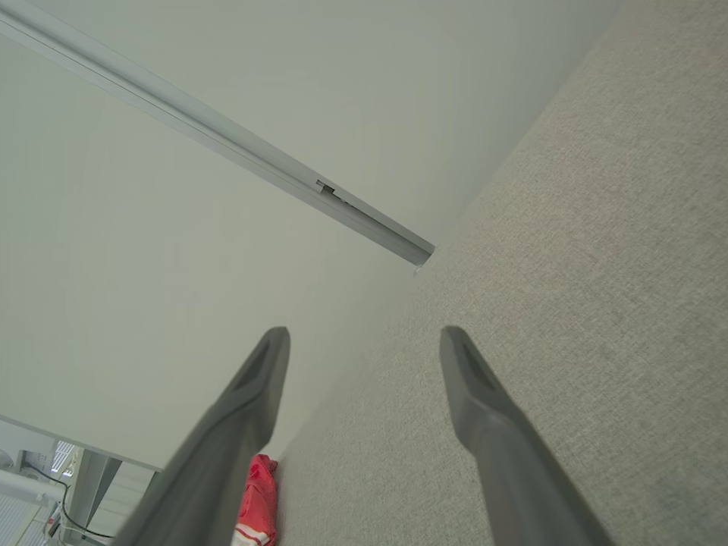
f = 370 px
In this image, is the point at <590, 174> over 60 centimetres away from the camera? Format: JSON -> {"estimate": false}
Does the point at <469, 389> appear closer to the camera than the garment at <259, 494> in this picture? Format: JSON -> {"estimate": true}
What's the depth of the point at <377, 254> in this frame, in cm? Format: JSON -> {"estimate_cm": 76.5}
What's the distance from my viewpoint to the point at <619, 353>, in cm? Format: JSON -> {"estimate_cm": 17.1}
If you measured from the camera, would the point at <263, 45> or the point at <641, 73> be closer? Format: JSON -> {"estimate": "point at <641, 73>"}
